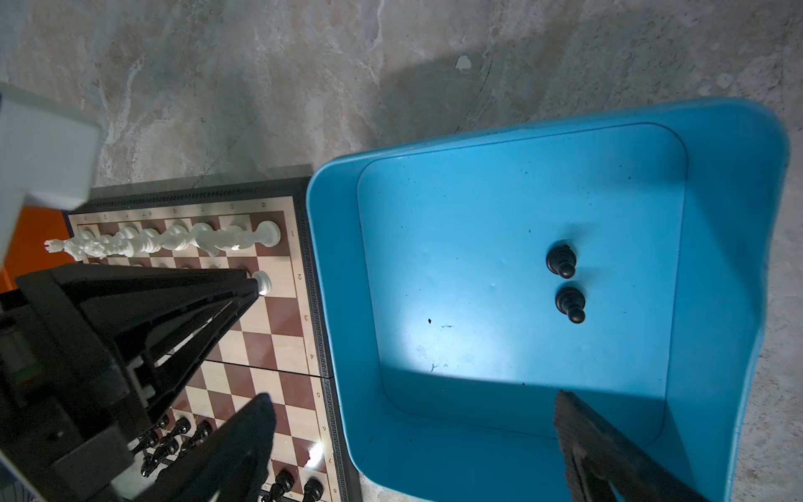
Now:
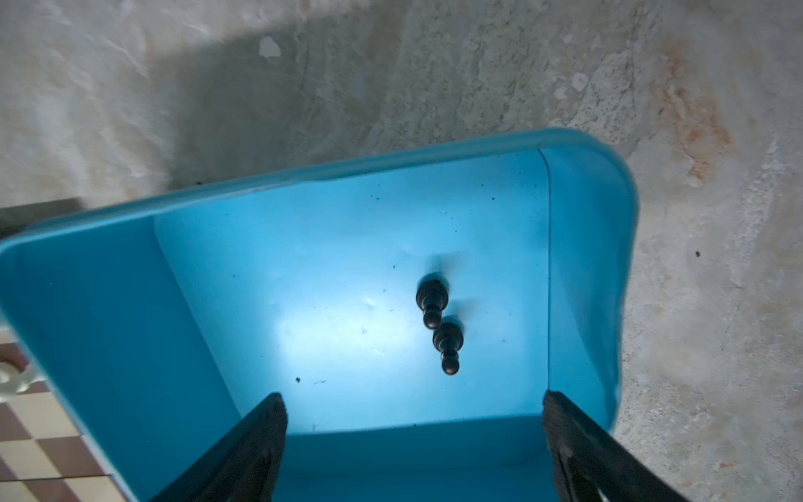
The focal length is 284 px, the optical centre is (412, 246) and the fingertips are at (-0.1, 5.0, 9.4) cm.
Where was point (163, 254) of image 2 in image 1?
[357, 204]
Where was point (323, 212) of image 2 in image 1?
[479, 181]
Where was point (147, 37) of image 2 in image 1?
[385, 59]
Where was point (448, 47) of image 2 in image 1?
[603, 57]
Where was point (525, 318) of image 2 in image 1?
[649, 293]
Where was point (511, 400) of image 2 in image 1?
[626, 376]
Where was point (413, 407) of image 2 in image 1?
[525, 364]
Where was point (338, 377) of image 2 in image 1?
[464, 324]
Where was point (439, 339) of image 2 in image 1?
[561, 299]
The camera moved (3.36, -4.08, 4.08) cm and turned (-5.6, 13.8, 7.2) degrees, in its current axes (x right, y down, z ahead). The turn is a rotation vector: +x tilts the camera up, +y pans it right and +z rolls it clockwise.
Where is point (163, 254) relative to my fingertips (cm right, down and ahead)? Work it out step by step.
In image 1: (357, 204)
Lens distortion: small
Without the rotation = (357, 204) rotated by (5.6, -13.8, -7.2) degrees = (272, 183)
Disparity in x = 272 − 163 = 109 px
Pixels from centre = 272 − 412 = -140 px
Depth = (focal length × move right − pixels from centre × move ahead) ÷ disparity = (284 × 3.36 − (-140) × 4.08) ÷ 109 = (954.24 − (-571.2)) ÷ 109 = 1525.44 ÷ 109 = 14.0 cm
Right of the camera = (x − centre x) × depth ÷ focal length = (163 − 412) × 14.0 ÷ 284 = -12.3 cm
Down from the camera = (y − centre y) × depth ÷ focal length = (254 − 246) × 14.0 ÷ 284 = 0.4 cm
Offset = (right, down, depth) − fingertips = (-12.3, 0.4, 14.0) − (-0.1, 5.0, 9.4) = (-12.2, -4.6, 4.6) cm
Is that point where the fingertips would close? no
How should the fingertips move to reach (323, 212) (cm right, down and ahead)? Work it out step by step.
In image 1: (479, 181)
Lens distortion: small
Without the rotation = (479, 181) rotated by (5.6, -13.8, -7.2) degrees = (400, 149)
Disparity in x = 400 − 323 = 77 px
Pixels from centre = 400 − 412 = -12 px
Depth = (focal length × move right − pixels from centre × move ahead) ÷ disparity = (284 × 3.36 − (-12) × 4.08) ÷ 77 = (954.24 − (-48.96)) ÷ 77 = 1003.2 ÷ 77 = 13.0 cm
Right of the camera = (x − centre x) × depth ÷ focal length = (323 − 412) × 13.0 ÷ 284 = -4.1 cm
Down from the camera = (y − centre y) × depth ÷ focal length = (212 − 246) × 13.0 ÷ 284 = -1.6 cm
Offset = (right, down, depth) − fingertips = (-4.1, -1.6, 13.0) − (-0.1, 5.0, 9.4) = (-4.0, -6.6, 3.6) cm
Is that point where the fingertips would close? no
